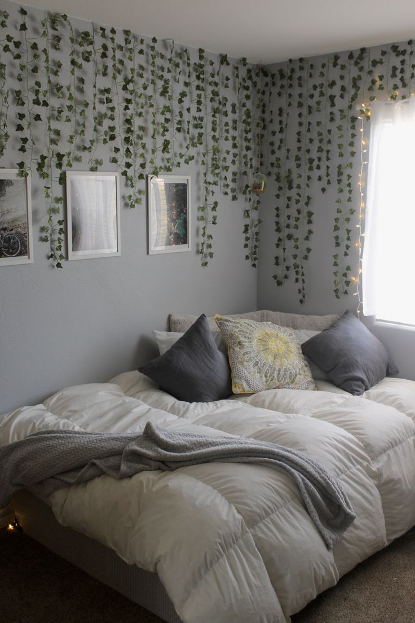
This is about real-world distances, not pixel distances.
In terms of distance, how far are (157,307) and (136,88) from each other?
128 centimetres

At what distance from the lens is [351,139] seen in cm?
401

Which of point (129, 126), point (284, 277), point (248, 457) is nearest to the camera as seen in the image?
point (248, 457)

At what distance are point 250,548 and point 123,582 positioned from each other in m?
0.62

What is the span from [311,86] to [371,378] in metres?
1.92

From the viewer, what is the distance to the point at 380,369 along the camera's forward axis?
149 inches

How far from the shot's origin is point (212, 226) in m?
4.27

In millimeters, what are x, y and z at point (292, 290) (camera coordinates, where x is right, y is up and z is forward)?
(598, 149, 4508)

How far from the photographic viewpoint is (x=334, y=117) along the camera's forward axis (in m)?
4.08

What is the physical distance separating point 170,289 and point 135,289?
12.2 inches

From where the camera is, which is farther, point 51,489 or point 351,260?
point 351,260

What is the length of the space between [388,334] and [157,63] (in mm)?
2152

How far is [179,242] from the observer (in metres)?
4.04

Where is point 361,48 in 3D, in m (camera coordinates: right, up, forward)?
(0.93, 1.59, 3.87)

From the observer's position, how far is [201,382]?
11.4 feet

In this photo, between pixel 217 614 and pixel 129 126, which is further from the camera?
pixel 129 126

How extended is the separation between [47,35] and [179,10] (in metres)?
0.66

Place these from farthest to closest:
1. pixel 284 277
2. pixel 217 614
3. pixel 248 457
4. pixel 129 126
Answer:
1. pixel 284 277
2. pixel 129 126
3. pixel 248 457
4. pixel 217 614

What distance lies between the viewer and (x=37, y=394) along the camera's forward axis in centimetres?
336

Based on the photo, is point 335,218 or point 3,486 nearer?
point 3,486

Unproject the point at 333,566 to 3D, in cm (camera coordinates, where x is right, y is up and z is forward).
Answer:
(48, -97, 244)

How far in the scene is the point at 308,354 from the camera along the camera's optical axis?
150 inches

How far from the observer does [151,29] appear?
347 centimetres
